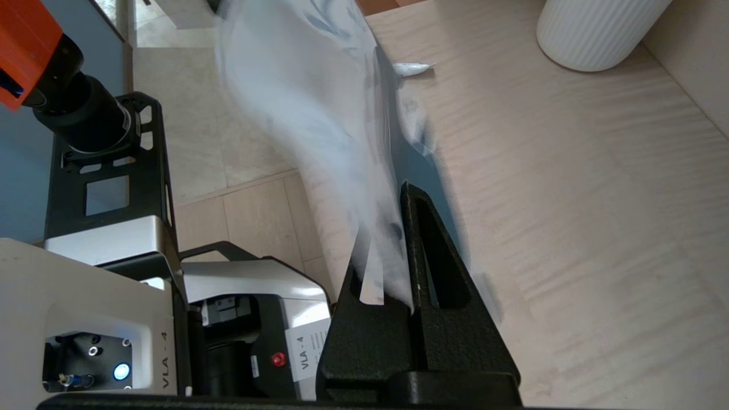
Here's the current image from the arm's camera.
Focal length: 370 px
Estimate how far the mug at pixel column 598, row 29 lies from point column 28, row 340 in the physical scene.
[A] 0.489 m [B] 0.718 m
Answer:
[A] 0.489 m
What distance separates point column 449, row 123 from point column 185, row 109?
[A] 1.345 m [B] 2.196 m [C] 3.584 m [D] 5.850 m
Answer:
[A] 1.345 m
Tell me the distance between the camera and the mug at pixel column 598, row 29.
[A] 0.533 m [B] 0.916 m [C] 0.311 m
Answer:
[C] 0.311 m
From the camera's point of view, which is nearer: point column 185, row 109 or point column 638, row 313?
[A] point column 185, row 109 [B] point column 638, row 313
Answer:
[B] point column 638, row 313
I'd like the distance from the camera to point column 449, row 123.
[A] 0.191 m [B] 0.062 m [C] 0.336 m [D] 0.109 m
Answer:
[C] 0.336 m
